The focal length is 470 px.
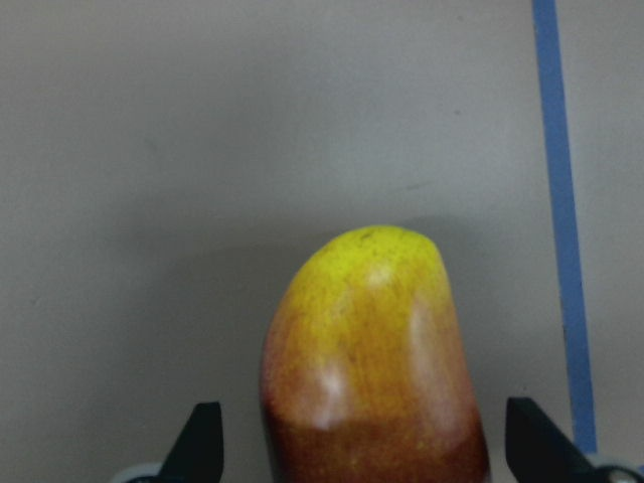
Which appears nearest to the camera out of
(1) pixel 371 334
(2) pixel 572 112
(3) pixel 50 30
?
(1) pixel 371 334

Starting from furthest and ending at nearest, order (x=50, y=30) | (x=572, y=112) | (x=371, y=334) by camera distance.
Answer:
(x=572, y=112), (x=50, y=30), (x=371, y=334)

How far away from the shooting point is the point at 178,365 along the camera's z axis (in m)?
0.16

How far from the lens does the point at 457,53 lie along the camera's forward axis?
0.552 ft

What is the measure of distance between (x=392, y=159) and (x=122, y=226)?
0.313 ft

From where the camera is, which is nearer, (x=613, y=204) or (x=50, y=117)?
(x=50, y=117)

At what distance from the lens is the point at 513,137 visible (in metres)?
0.17

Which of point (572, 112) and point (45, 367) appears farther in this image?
point (572, 112)

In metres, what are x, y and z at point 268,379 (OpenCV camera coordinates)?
(-0.015, 0.037, 0.128)

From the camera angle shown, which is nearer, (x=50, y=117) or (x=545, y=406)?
(x=50, y=117)

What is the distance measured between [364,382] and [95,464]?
10.2 cm

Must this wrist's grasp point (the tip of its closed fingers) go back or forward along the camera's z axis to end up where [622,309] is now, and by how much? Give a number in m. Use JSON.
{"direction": "forward", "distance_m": 0.021}

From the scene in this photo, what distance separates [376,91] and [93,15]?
9.7 cm

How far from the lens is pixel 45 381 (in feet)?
0.50

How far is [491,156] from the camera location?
0.17 m

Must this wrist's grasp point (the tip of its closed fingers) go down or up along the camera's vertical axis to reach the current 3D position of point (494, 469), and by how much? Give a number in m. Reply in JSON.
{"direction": "down", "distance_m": 0.028}

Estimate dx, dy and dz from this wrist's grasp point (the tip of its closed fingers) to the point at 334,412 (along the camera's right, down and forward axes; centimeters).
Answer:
(-1.0, -1.5, -4.3)

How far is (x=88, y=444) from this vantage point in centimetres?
15.5

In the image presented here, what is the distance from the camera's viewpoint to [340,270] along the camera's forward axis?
0.399 ft

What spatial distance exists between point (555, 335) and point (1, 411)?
0.642ft

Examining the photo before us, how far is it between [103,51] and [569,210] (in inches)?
6.83

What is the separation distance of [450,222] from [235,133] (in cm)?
8.2

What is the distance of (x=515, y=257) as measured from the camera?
0.571 feet

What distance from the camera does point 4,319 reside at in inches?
5.88

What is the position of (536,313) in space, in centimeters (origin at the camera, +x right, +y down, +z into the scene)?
(8.0, 2.6, 17.6)

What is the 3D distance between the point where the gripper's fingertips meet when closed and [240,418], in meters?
0.04

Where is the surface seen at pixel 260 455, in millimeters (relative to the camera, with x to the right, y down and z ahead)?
(-22, 74, 162)
